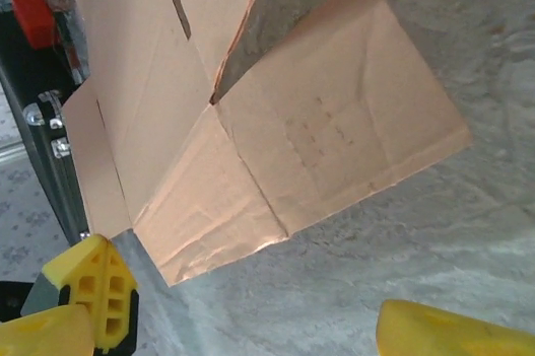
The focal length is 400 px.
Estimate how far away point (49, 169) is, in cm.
44.4
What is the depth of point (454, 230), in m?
0.106
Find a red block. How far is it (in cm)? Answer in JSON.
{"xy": [34, 15], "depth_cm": 41.3}
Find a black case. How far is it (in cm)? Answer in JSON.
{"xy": [29, 73], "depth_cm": 40.5}
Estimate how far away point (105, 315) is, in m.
0.226
